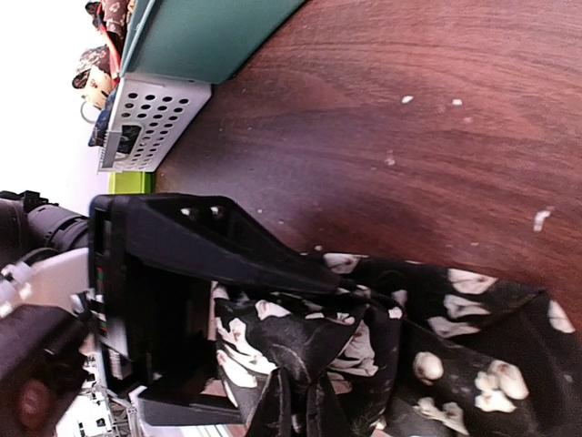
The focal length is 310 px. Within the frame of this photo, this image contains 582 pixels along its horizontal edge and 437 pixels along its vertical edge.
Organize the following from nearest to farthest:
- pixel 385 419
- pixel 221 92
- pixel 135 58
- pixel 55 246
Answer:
1. pixel 385 419
2. pixel 55 246
3. pixel 135 58
4. pixel 221 92

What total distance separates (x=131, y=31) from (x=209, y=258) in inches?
8.65

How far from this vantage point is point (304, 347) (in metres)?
0.080

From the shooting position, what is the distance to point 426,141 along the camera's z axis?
104 mm

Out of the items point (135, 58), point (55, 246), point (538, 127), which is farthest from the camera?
point (135, 58)

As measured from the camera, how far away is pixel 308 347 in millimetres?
80

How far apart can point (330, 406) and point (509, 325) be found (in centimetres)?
5.8

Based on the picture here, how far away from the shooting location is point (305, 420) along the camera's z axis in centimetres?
7.2

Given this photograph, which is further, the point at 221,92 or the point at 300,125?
the point at 221,92

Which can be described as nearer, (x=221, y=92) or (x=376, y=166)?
(x=376, y=166)

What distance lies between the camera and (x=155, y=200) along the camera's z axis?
0.333 feet

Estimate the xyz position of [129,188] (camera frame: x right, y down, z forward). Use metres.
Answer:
(-0.231, -0.039, 0.386)

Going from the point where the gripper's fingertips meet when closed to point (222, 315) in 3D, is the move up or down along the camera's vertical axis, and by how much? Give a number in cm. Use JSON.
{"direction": "up", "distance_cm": 2.0}

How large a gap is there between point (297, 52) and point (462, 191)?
0.125 meters

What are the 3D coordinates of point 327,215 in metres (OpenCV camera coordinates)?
(0.015, -0.001, 0.143)

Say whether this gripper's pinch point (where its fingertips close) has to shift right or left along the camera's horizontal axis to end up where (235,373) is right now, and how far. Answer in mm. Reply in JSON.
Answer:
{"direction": "left", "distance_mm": 23}

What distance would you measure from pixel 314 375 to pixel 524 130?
0.317 feet

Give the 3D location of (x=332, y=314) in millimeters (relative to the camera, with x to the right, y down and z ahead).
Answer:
(11, 30, 92)

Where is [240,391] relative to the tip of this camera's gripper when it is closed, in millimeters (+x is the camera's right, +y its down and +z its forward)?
(-21, 6, 2)

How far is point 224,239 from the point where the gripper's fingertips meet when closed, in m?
0.055

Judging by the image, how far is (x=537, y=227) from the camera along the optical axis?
0.239 ft

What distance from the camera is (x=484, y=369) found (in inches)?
3.01

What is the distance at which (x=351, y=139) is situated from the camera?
132 millimetres

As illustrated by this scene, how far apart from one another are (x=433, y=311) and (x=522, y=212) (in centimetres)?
4.4

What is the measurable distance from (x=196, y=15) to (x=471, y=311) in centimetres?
19.2

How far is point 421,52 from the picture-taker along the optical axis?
4.07 inches

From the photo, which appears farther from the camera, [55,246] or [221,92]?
[221,92]
